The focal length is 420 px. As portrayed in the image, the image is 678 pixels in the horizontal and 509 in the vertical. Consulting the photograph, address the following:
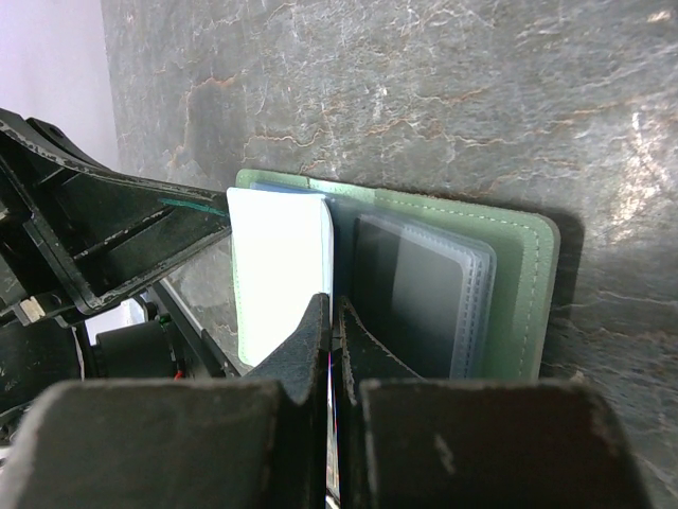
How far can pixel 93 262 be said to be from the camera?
0.19 metres

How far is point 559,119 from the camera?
0.09 metres

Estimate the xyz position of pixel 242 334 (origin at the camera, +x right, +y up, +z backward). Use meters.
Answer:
(-0.049, -0.041, -0.216)

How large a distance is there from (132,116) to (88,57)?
0.17 metres

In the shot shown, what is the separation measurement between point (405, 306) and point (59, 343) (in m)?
0.28

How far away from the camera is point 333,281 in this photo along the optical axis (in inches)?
6.39

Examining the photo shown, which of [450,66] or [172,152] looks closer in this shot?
[450,66]

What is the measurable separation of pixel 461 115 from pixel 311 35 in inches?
3.00

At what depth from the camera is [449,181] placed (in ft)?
0.37

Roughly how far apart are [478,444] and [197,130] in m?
0.27

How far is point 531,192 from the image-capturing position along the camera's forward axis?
96 mm

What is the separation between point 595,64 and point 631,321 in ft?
0.17

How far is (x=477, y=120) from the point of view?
10.4 cm

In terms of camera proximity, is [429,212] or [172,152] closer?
[429,212]

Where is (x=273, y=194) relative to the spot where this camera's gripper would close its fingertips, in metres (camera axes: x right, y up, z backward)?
(-0.024, 0.043, -0.021)

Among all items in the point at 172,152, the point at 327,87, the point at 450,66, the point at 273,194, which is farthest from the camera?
the point at 172,152

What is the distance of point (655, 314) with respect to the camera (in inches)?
3.15

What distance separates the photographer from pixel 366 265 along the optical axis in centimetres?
14.9

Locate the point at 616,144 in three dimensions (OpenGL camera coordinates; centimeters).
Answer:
(5.5, 2.2, -8.0)

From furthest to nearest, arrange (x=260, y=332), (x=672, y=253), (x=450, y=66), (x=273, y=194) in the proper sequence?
(x=260, y=332)
(x=273, y=194)
(x=450, y=66)
(x=672, y=253)

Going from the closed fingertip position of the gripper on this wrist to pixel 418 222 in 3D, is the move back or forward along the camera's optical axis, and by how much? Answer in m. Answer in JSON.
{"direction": "back", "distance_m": 0.022}

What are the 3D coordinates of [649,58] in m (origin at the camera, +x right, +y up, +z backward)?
(0.056, 0.035, -0.074)

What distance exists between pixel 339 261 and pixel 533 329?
0.263ft

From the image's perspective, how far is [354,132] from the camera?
14.3cm

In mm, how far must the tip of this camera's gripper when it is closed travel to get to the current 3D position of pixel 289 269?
36

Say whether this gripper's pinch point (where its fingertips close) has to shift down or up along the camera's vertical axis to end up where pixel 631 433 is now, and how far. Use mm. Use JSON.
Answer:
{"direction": "down", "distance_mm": 20}

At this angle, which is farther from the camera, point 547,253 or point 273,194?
point 273,194
